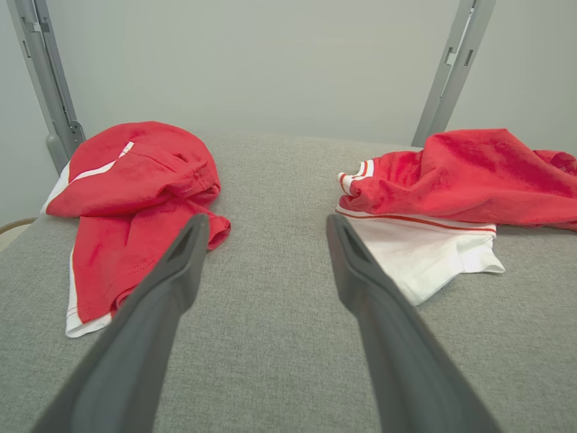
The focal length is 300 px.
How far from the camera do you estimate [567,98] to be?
2.418ft

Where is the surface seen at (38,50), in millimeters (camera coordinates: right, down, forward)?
(-602, -402, 608)

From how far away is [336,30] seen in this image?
0.661 metres

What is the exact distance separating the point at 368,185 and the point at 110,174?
26.7 cm

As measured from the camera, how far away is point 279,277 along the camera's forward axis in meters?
0.247

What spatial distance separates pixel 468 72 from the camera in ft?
2.338

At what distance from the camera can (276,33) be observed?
66.6 cm

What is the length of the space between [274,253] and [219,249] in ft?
0.164

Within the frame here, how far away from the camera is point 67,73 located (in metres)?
0.713

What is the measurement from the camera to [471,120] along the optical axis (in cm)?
78.1

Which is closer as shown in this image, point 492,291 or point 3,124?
point 492,291

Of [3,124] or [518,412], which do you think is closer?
[518,412]

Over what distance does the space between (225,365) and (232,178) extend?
0.724 feet

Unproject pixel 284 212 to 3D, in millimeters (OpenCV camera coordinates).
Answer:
(-4, -5, 310)

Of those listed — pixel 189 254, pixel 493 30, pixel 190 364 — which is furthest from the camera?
pixel 493 30

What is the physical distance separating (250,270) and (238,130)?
2.095ft

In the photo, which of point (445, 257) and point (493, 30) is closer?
point (445, 257)

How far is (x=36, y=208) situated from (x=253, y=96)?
62.6 centimetres

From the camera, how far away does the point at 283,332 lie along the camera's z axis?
21.3cm

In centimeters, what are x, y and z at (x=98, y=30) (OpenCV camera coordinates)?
(-47.5, -46.7, 65.4)

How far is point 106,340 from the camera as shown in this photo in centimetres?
5.8

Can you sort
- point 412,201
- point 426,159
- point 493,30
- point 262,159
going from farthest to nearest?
point 493,30
point 262,159
point 426,159
point 412,201

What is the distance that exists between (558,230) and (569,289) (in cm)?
9.2
